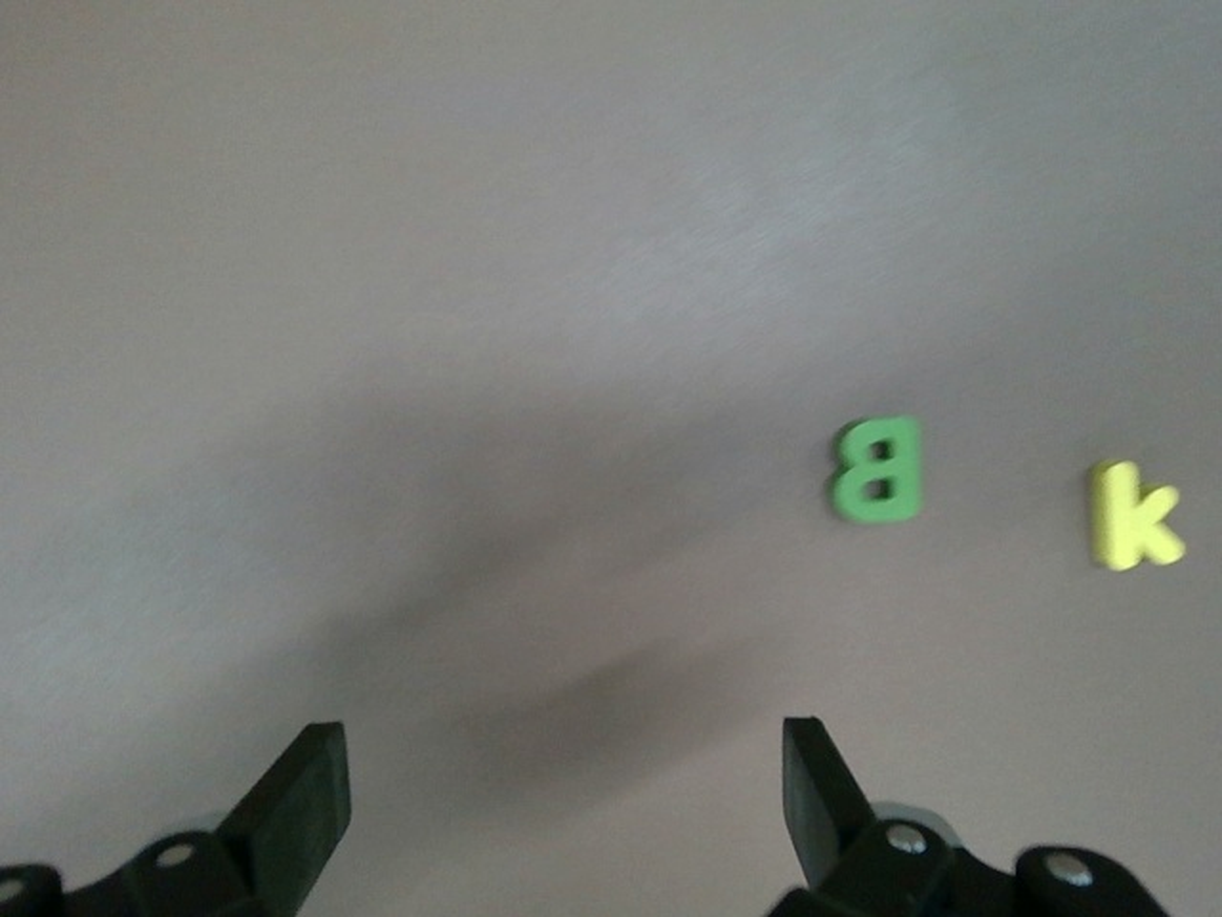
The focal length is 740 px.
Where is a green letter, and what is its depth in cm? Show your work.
Location: (877, 472)
Endpoints: (875, 419), (875, 522)
Size in pixels = 522 - 419 = 103 px
Physical size ≈ 3.1 cm
Distance from the camera = focal length × physical size / size in pixels = 740 × 3.1 / 103 = 22.3 cm
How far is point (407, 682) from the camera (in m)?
0.233
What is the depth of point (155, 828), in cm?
23.7
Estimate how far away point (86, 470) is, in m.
0.222
